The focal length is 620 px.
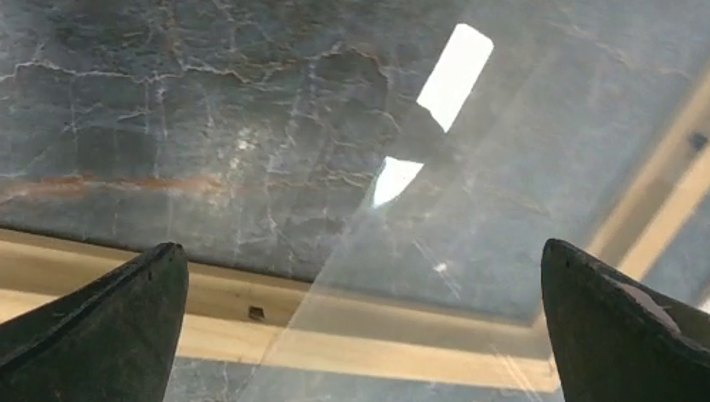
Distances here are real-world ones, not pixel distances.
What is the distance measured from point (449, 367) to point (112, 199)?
126mm

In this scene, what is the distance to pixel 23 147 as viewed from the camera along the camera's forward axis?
14.2 centimetres

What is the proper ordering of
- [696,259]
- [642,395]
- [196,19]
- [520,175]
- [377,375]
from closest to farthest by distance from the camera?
1. [642,395]
2. [196,19]
3. [520,175]
4. [377,375]
5. [696,259]

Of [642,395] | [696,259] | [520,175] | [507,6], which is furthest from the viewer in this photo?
[696,259]

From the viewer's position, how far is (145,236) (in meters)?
0.165

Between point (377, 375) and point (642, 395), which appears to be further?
point (377, 375)

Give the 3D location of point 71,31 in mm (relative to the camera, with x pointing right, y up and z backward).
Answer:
(-61, 37, -132)

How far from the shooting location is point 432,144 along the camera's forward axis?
0.178 meters

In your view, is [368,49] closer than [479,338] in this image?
Yes

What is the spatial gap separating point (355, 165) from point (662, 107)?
0.106 m

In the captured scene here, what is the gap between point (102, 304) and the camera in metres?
0.105

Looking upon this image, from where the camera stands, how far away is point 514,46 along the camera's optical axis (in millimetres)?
169

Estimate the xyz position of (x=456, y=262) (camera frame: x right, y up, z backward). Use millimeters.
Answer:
(34, -20, -206)

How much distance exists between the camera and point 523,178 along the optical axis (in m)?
0.195

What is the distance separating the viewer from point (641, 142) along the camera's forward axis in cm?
20.4

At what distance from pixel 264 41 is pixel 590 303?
0.093m

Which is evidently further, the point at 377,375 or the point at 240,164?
the point at 377,375

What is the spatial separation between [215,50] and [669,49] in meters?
0.138

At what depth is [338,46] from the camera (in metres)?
0.153

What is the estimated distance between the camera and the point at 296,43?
14.9 cm

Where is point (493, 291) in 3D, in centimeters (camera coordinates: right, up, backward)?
(5.0, -3.2, -22.0)

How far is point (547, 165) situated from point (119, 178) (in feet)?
0.419

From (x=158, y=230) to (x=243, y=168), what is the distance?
0.093 feet
